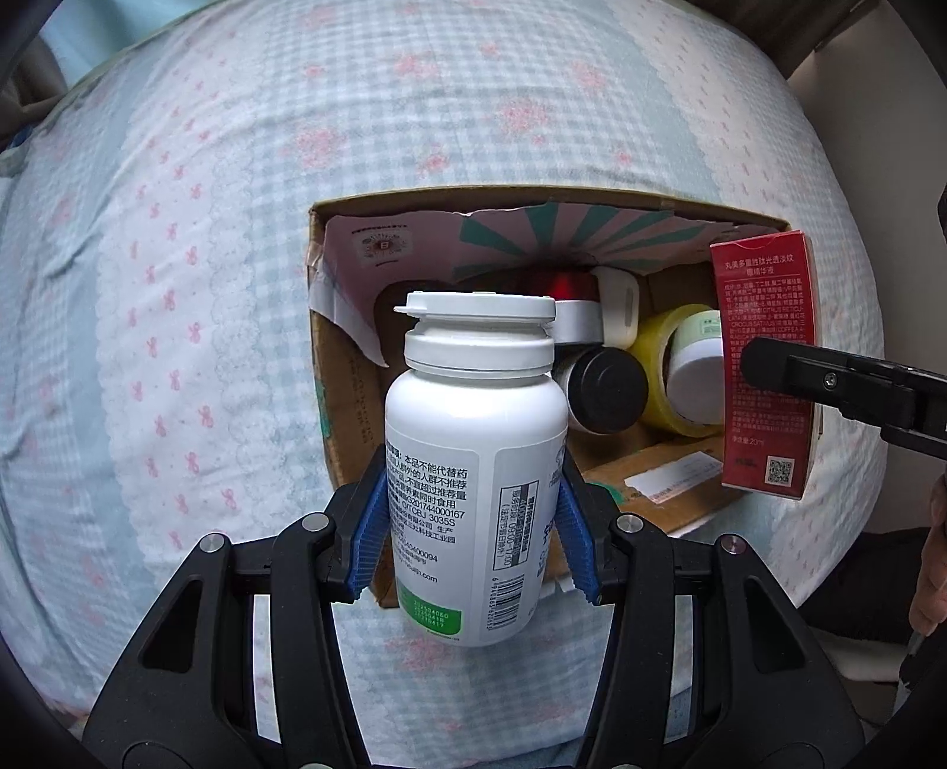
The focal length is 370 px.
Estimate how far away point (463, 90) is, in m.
0.24
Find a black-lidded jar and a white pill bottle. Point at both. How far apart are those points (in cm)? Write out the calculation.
Black-lidded jar: pixel (606, 388), depth ≈ 19.6 cm
White pill bottle: pixel (473, 462), depth ≈ 7.3 cm
Difference in the image plane ≈ 7.5 cm
Depth difference = 19.6 − 7.3 = 12.3 cm
Distance = √(difference in the image plane² + depth difference²) = √(7.5² + 12.3²) = 14.4 cm
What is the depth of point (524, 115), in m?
0.25
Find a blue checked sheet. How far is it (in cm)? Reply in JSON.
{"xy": [177, 236], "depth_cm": 20.0}
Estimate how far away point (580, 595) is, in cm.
22.8
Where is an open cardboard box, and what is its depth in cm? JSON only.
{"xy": [337, 426], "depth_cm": 12.8}
